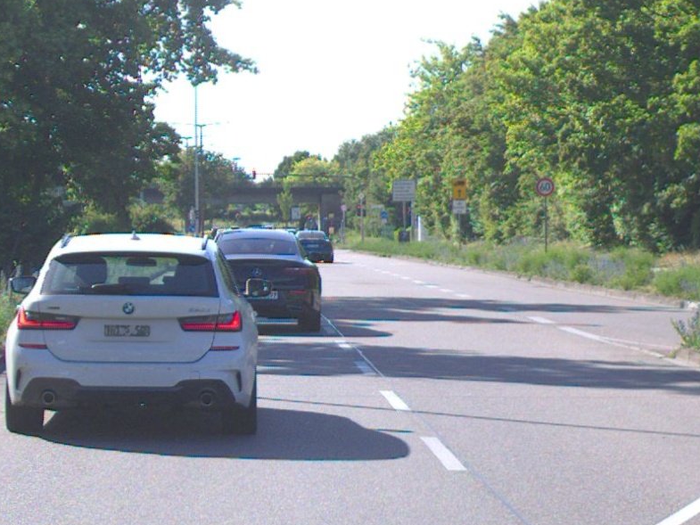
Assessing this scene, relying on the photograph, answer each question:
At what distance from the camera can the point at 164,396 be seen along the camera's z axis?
20603mm

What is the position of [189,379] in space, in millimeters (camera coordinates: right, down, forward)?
(-1083, 785, 20612)

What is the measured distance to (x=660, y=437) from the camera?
2224 cm

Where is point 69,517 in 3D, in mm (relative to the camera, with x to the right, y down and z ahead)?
(-1451, 1310, 15760)

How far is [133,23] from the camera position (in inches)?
2340

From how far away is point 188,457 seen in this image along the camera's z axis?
19.9 meters

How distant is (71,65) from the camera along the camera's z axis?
56051 millimetres

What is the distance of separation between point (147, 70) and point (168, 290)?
126ft

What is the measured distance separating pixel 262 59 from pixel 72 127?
1465cm

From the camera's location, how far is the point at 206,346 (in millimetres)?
20700

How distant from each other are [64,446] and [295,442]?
1.77 meters

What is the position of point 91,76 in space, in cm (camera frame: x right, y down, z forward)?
(-499, -357, 5891)

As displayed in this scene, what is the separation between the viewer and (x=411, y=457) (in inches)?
793

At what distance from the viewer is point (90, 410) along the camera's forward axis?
69.9 ft

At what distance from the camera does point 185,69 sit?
238ft
